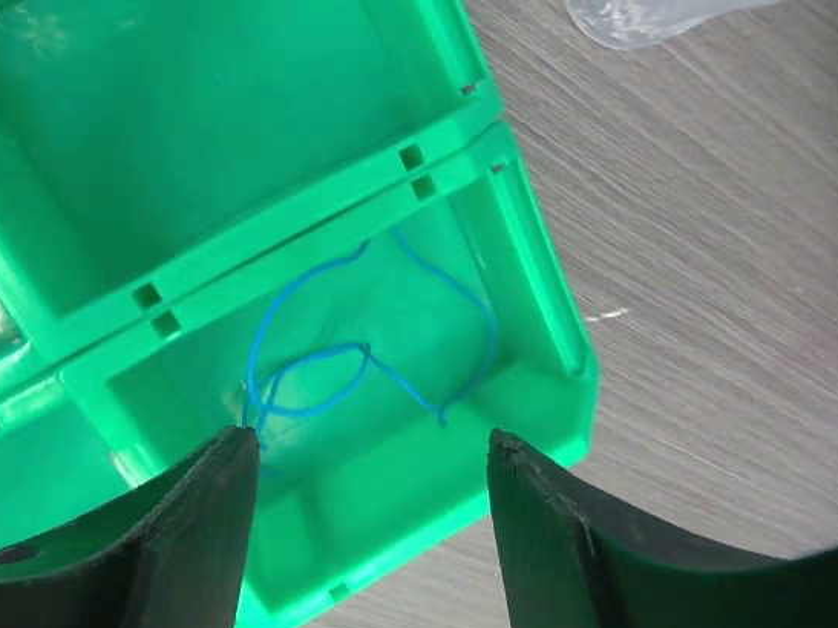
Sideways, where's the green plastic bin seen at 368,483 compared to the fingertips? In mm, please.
left by 3 millimetres
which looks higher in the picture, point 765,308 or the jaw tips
point 765,308
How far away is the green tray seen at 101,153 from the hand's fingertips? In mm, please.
around 169 millimetres
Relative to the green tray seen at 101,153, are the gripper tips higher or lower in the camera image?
lower
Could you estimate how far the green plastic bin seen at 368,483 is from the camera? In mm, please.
around 258 millimetres
